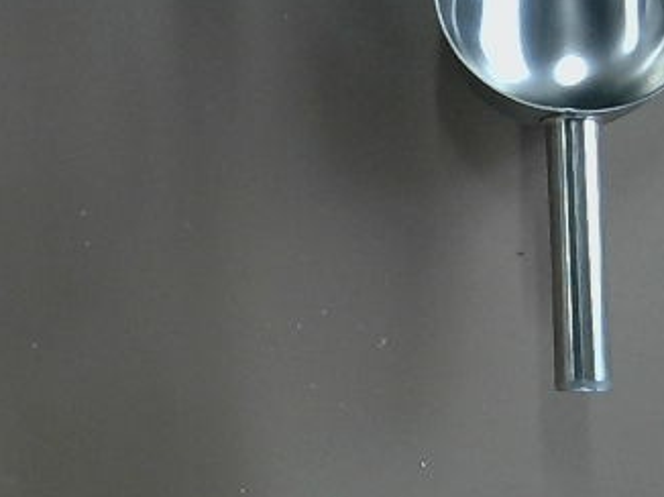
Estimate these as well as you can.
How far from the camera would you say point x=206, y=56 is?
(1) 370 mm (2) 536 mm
(1)
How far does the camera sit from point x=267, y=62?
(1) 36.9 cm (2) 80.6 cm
(1)
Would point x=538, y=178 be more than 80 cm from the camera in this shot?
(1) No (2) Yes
(1)
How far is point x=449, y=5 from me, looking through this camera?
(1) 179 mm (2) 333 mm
(2)
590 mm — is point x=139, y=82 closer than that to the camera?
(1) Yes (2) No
(1)
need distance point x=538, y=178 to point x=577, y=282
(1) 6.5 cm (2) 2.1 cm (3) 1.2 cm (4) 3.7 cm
(1)
